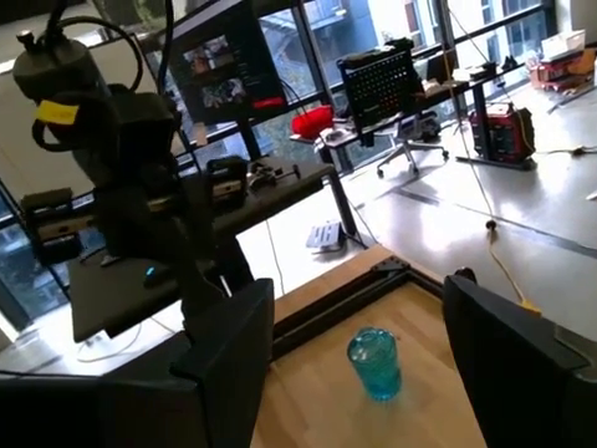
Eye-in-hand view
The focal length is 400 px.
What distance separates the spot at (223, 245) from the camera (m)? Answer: 1.081 m
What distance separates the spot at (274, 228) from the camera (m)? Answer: 3.552 m
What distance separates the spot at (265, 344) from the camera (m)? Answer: 0.093 m
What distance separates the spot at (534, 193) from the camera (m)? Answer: 2.600 m
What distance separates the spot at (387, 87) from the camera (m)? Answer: 2.333 m
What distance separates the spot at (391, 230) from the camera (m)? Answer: 2.842 m
